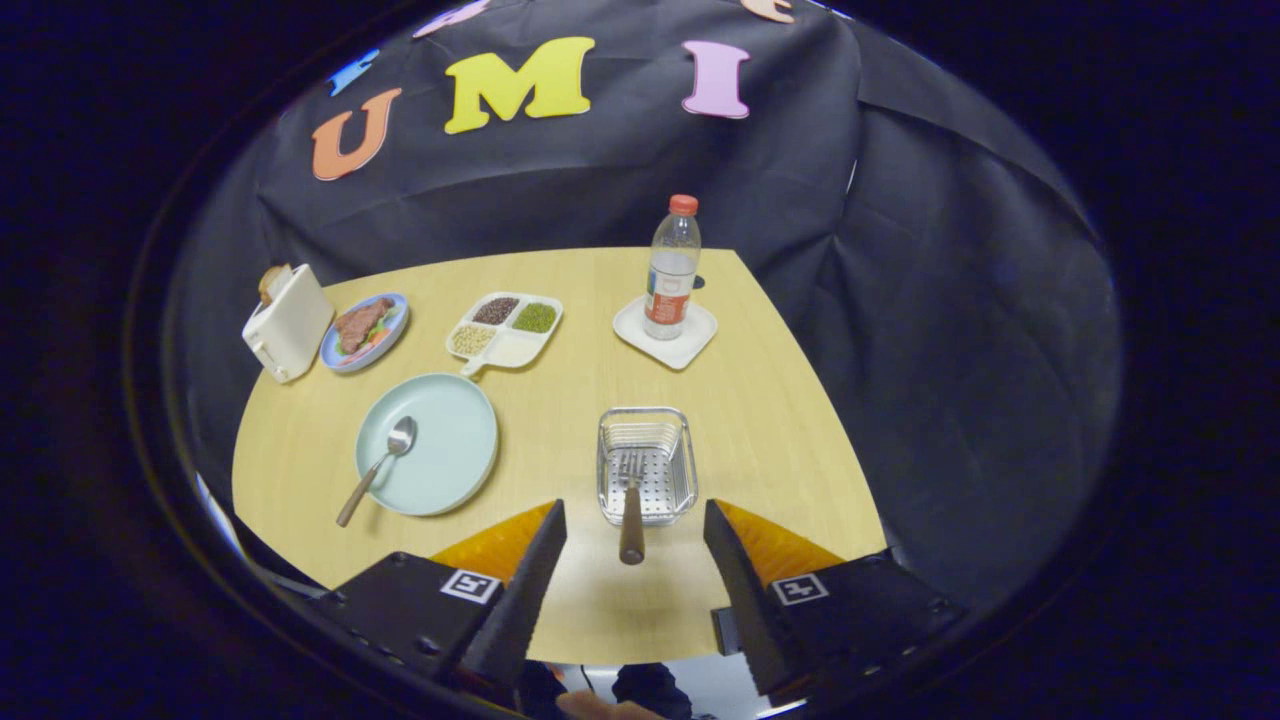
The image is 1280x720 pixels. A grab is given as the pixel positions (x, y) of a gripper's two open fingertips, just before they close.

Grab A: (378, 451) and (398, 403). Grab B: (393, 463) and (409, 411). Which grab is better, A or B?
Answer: B

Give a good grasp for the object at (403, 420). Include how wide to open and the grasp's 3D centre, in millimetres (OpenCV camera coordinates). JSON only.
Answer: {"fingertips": [[396, 461], [411, 413]], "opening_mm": 81, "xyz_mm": [-309, 101, 306]}

